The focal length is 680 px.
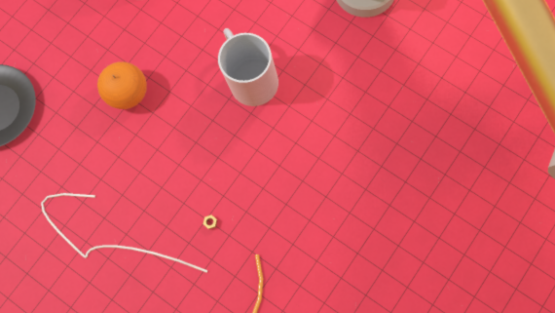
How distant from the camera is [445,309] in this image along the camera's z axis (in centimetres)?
102.8

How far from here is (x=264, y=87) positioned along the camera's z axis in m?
1.08

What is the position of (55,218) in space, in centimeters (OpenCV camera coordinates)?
(-35.7, 10.0, 112.8)

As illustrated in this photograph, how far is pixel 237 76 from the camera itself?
1154 mm

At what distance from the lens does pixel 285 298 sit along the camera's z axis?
105.7 centimetres

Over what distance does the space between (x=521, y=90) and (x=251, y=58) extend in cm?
45.3

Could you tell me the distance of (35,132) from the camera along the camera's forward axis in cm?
117.0

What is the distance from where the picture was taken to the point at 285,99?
1.14 metres

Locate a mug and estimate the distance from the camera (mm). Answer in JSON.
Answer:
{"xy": [248, 64], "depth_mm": 1158}

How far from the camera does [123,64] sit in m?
1.11

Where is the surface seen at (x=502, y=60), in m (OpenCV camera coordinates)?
(0.378, -0.160, 1.118)

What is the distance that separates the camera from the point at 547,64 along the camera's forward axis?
2.590 ft
